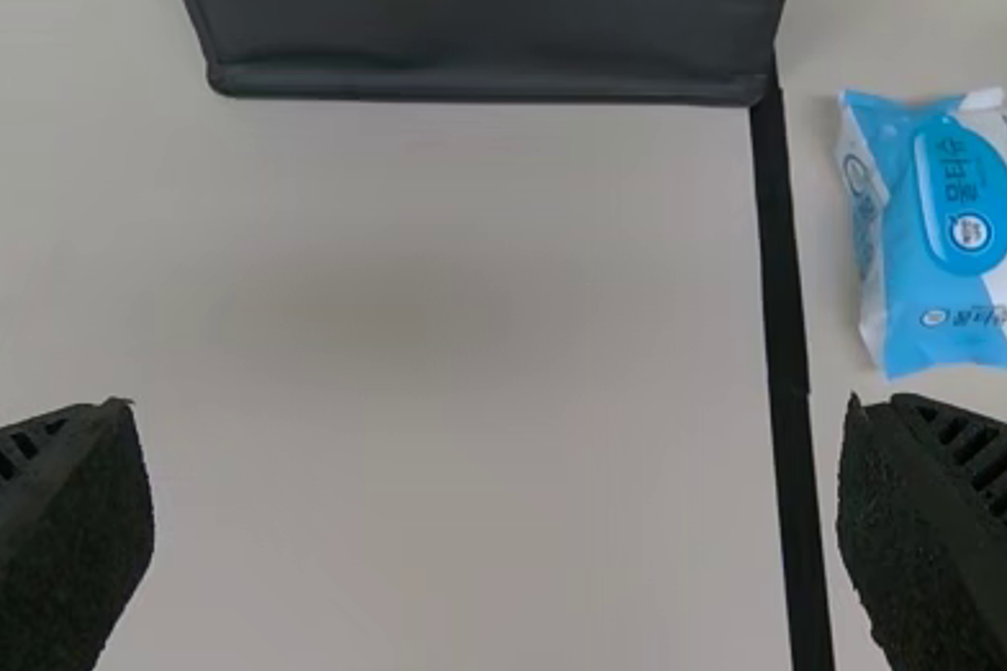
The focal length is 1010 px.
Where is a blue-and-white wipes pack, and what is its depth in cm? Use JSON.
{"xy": [962, 286], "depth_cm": 44.1}
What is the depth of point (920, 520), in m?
0.092
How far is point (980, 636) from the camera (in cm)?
7.9
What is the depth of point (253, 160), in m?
0.518
